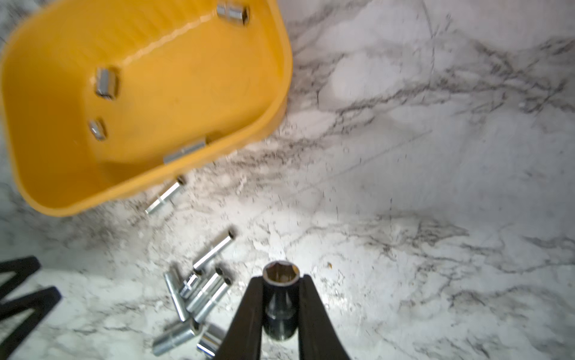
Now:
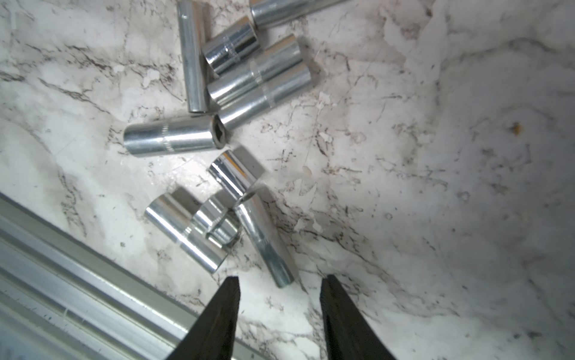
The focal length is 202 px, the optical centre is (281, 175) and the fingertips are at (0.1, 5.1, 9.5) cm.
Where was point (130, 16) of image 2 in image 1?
[143, 280]
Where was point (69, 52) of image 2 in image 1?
[117, 307]
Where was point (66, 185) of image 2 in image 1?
out of view
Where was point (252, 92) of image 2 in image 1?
[205, 300]
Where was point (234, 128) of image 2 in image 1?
[204, 318]
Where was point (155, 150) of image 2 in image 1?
[167, 349]
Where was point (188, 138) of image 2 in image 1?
[182, 337]
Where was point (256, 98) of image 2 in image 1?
[208, 302]
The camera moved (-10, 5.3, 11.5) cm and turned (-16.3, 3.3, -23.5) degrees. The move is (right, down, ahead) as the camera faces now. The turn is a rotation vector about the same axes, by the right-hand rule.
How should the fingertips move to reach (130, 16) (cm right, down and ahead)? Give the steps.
Same point in image 1: (143, 280)
Lens distortion: small, but non-square pixels can throw off triangulation
Depth ~ 10.9 cm
Right of the camera ~ -8.2 cm
Down from the camera ~ -8.0 cm
From the fingertips = (right, down, depth) - fingertips = (-8.2, -8.0, 10.9) - (0.1, 5.1, 9.5) = (-8.3, -13.1, 1.4) cm
Between the fingers? no
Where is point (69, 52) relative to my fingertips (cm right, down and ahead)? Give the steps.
Same point in image 1: (117, 307)
Lens distortion: small, but non-square pixels can throw off triangulation
Depth ~ 11.6 cm
Right of the camera ~ -12.3 cm
Down from the camera ~ -6.6 cm
From the fingertips = (right, down, depth) - fingertips = (-12.3, -6.6, 11.6) - (0.1, 5.1, 9.5) = (-12.4, -11.7, 2.1) cm
Between the fingers? no
